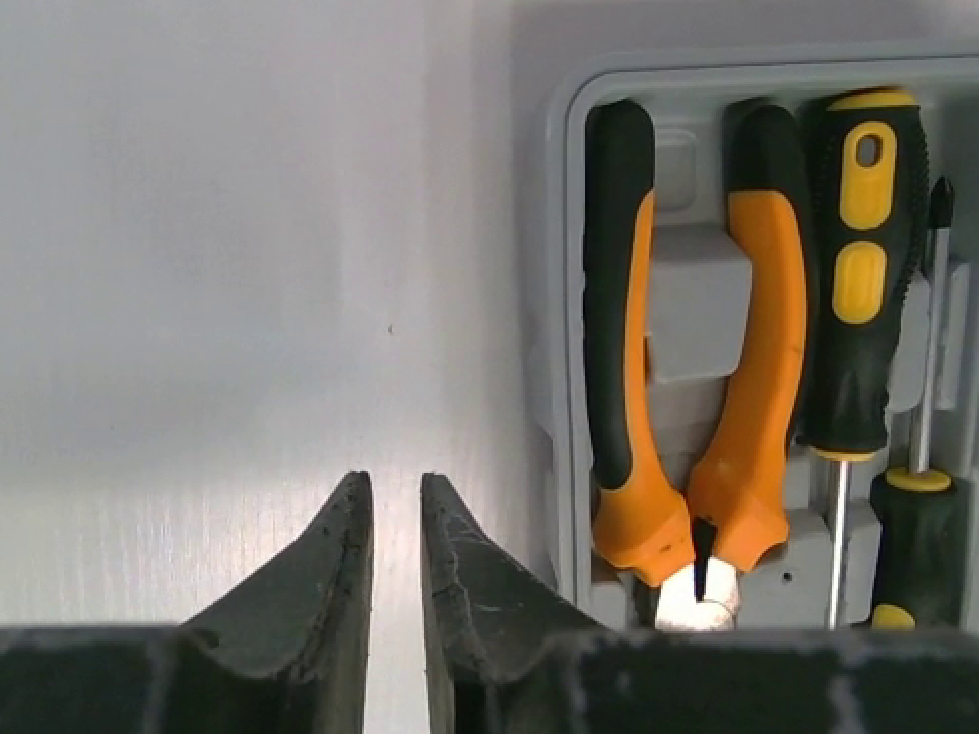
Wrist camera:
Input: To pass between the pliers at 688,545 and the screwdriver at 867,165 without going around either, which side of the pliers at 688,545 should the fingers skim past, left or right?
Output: right
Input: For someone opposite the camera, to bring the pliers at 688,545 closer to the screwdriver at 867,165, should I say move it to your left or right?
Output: left
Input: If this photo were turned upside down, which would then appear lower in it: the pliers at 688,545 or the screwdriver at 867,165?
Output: the screwdriver
